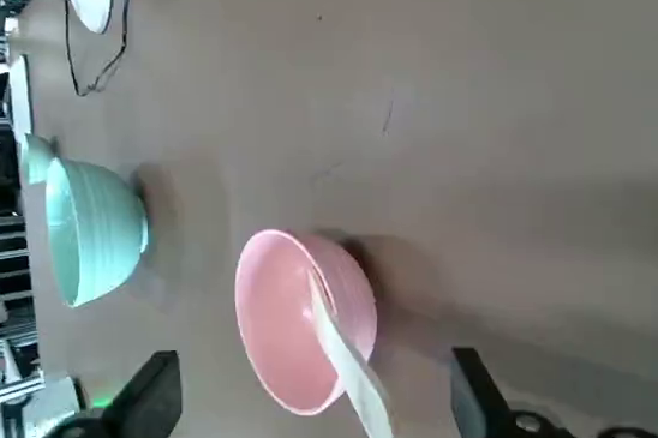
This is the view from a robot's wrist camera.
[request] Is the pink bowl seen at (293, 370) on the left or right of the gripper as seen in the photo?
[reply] Left.
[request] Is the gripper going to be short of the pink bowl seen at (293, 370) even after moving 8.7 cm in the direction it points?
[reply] Yep.
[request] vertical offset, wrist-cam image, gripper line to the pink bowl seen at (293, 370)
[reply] Down 9.3 cm.
